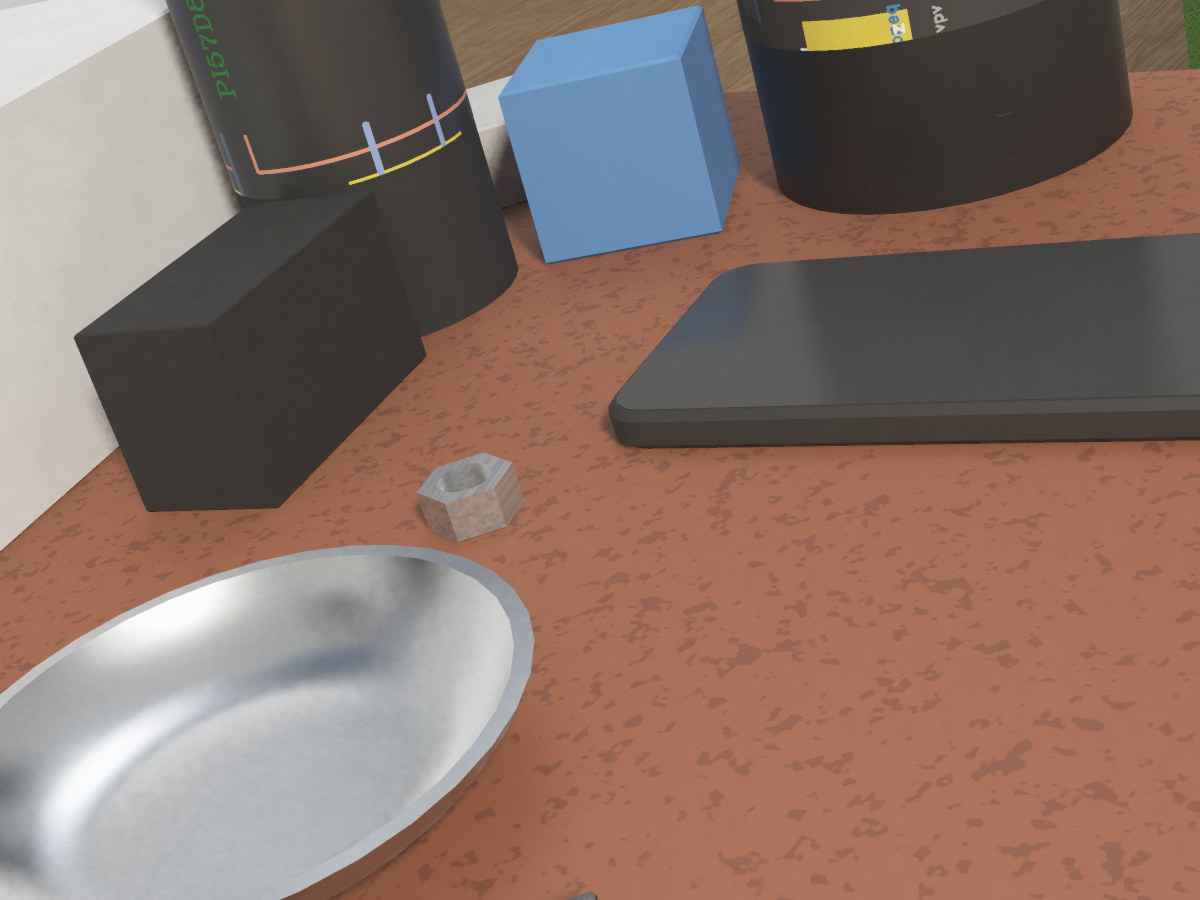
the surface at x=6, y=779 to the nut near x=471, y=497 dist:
9.4 centimeters
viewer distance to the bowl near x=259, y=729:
28.1 centimeters
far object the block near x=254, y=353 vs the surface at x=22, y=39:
the surface at x=22, y=39
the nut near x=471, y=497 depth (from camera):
32.4 centimeters
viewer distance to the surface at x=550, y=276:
43.8 centimeters
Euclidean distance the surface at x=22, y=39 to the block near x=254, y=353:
14.8 centimeters
